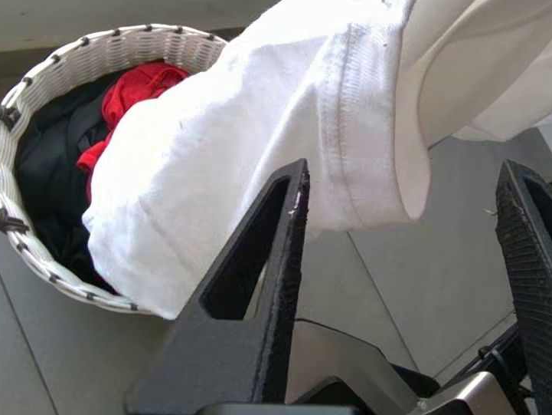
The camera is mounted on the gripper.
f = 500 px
In this picture, how far from the camera is the spot at pixel column 374, row 324?
a) 194.5 centimeters
b) 108.3 centimeters
b)
Roughly how far is the laundry basket at pixel column 98, row 57 from the spot at pixel column 455, row 354 in the actual scene?
a) 137.9 centimeters
b) 95.9 centimeters
b)
How far off is the spot at pixel column 70, row 106 from the spot at pixel column 72, row 176?
a) 10.8 centimeters
b) 5.6 centimeters
a)
How much distance lies between the spot at pixel column 45, row 103 and the spot at pixel column 12, row 275, point to point?
a) 10.8 centimeters
b) 6.1 centimeters
c) 33.2 centimeters
d) 18.9 centimeters
c)
Is it the case that the spot at pixel column 455, row 354 is closer to the camera than the spot at pixel column 45, row 103?
a) Yes
b) No
b)
what is distance of the laundry basket at pixel column 98, row 57 to the camera
a) 68.2 centimeters
b) 121.9 centimeters
c) 38.1 centimeters
a)
Depth of the spot at pixel column 12, row 275 from the viewer?
a) 85.9 centimeters
b) 194.8 centimeters
c) 57.1 centimeters
d) 129.4 centimeters
a)
Looking at this photo, is the spot at pixel column 485, row 336 or the spot at pixel column 70, row 106 farther from where the picture was taken?
a) the spot at pixel column 485, row 336
b) the spot at pixel column 70, row 106
a)
